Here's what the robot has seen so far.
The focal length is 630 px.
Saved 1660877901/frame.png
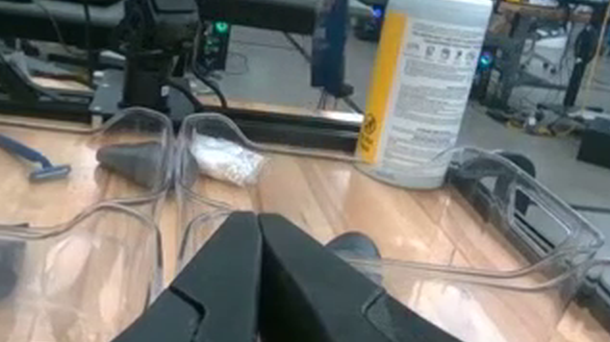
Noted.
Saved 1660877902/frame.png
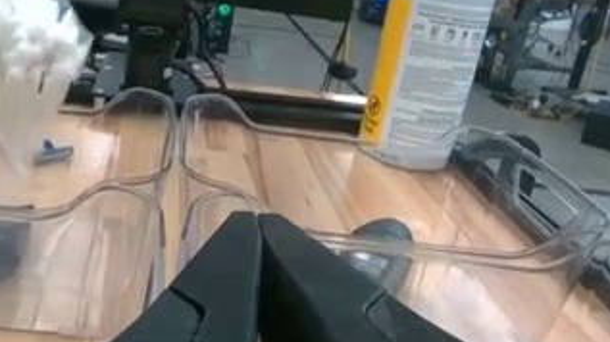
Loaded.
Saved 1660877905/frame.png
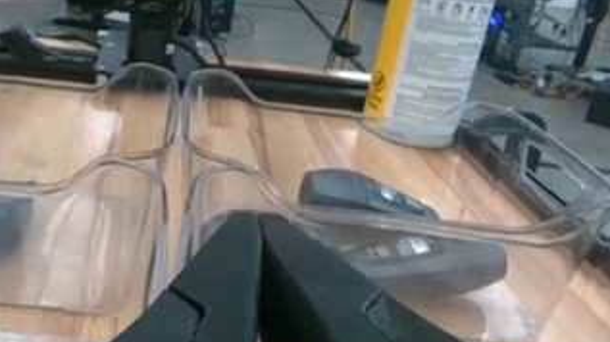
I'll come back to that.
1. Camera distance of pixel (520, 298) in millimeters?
403 millimetres
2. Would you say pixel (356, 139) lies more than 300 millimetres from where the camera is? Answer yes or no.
Yes
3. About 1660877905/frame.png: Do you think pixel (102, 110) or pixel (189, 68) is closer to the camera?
Pixel (102, 110)
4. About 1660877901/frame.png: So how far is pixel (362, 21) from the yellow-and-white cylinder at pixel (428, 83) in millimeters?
573 millimetres
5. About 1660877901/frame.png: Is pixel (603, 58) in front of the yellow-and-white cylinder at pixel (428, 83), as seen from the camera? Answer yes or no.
No
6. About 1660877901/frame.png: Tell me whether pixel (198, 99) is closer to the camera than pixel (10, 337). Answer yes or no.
No
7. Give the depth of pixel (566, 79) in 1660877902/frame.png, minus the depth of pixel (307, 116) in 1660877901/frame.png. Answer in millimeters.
4374 millimetres
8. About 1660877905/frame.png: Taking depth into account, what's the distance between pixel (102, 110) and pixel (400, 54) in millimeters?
328 millimetres
